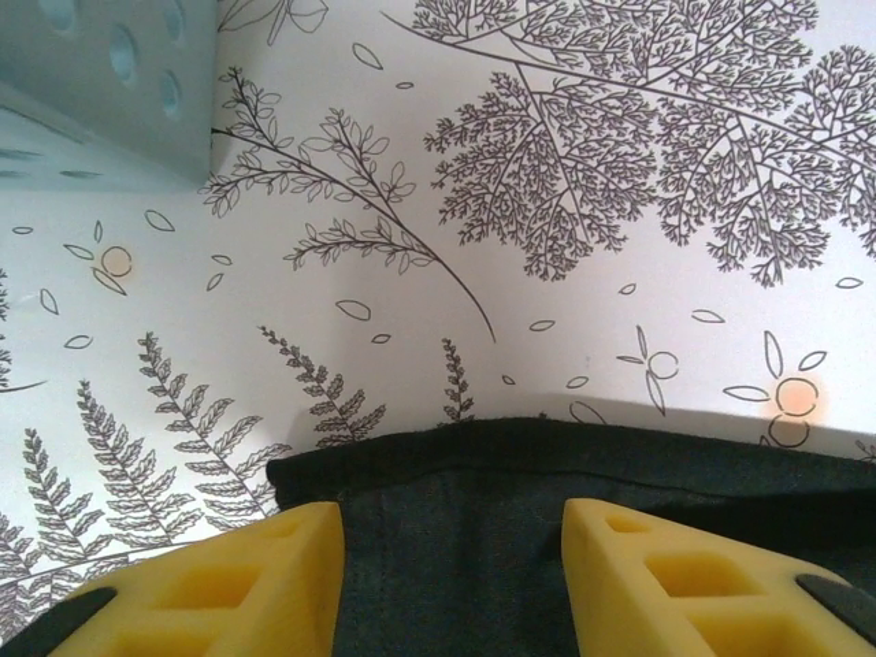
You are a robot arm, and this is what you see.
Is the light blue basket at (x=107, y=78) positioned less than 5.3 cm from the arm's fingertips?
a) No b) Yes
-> a
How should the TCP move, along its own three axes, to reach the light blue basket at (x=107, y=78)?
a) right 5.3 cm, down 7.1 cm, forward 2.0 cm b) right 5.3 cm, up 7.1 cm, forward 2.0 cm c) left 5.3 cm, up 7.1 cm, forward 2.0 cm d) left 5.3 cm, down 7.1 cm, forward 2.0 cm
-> c
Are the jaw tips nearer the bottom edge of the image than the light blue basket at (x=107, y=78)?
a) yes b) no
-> a
